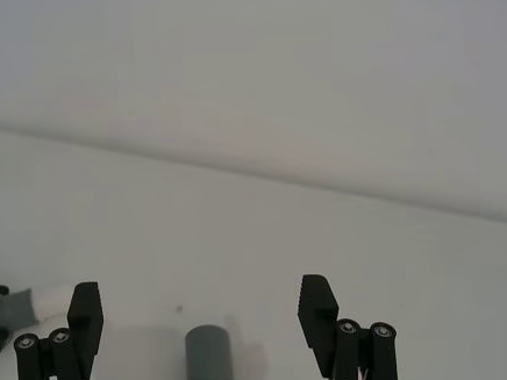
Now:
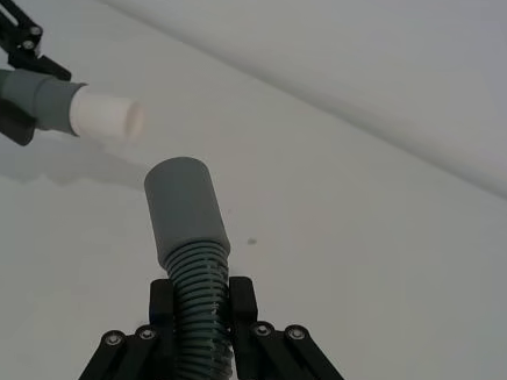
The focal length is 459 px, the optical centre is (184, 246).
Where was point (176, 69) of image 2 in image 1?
[47, 167]
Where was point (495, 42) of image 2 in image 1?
[310, 86]
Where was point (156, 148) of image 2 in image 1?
[53, 249]
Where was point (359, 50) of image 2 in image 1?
[207, 113]
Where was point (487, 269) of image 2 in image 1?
[369, 268]
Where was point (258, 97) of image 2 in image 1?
[132, 173]
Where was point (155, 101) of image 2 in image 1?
[37, 204]
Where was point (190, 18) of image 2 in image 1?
[46, 117]
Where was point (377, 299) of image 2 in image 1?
[293, 326]
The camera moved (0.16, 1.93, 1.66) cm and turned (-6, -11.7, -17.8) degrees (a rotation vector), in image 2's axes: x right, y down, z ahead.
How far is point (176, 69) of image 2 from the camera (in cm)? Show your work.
In image 1: (47, 167)
Lens distortion: small
With the camera's turn undone = (47, 167) rotated by (6, 11.7, 17.8) degrees = (178, 97)
Shift in y = 97 − 69 = 28 px
Pixels from centre = 97 − 246 = -149 px
Depth = (focal length × move down − pixels from centre × move ahead) / shift = (459 × 1.93 − (-149) × 1.66) / 28 = (885.87 − (-247.34)) / 28 = 1133.21 / 28 = 40.5 cm
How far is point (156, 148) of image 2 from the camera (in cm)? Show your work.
In image 1: (53, 249)
Lens distortion: small
With the camera's turn undone = (53, 249) rotated by (6, 11.7, 17.8) degrees = (160, 177)
Shift in y = 177 − 148 = 29 px
Pixels from centre = 177 − 246 = -69 px
Depth = (focal length × move down − pixels from centre × move ahead) / shift = (459 × 1.93 − (-69) × 1.66) / 29 = (885.87 − (-114.54)) / 29 = 1000.41 / 29 = 34.5 cm
